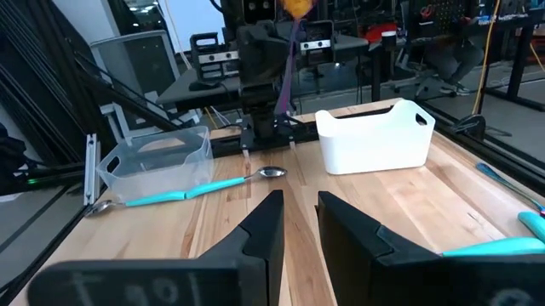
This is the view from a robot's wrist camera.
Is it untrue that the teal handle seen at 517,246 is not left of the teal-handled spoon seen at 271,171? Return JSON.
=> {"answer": "no"}
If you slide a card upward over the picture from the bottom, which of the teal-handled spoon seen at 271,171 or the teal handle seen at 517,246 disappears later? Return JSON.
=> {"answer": "the teal-handled spoon"}
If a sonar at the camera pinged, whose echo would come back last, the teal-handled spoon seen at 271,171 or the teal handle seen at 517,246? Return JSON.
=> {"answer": "the teal-handled spoon"}
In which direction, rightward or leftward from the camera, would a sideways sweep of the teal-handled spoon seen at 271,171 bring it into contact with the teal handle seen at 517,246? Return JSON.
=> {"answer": "rightward"}
